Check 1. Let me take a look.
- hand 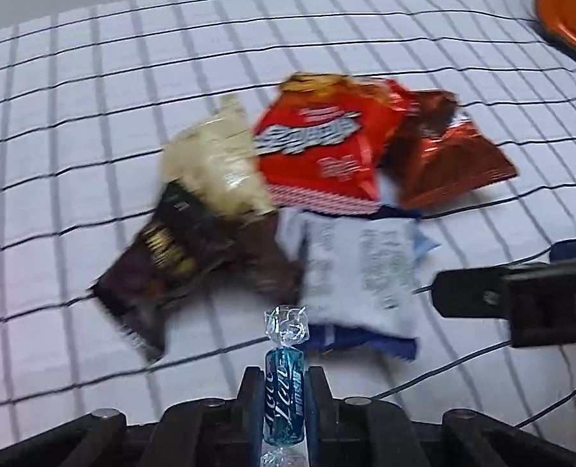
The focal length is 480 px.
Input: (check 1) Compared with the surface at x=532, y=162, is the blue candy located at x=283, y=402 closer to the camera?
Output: yep
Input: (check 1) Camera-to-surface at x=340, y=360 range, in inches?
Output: about 9.4 inches
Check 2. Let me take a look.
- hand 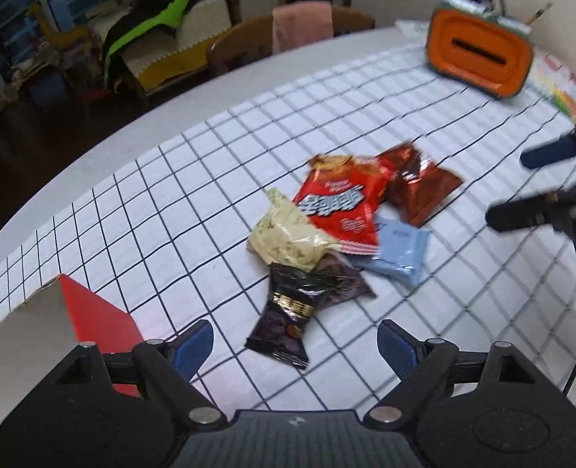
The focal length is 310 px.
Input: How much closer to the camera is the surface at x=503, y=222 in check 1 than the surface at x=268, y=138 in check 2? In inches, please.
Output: 2.0 inches
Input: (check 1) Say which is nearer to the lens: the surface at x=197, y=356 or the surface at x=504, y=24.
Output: the surface at x=197, y=356
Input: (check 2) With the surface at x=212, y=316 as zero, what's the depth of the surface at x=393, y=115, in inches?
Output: about 4.6 inches
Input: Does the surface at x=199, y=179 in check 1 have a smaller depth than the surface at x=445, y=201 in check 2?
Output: yep
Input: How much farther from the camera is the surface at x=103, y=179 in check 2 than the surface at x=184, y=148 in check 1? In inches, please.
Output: 4.2 inches
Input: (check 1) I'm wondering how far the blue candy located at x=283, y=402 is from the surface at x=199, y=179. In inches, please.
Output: about 5.4 inches
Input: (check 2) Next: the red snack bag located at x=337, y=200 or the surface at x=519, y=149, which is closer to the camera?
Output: the red snack bag located at x=337, y=200
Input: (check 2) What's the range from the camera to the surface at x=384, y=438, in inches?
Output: about 1.9 inches
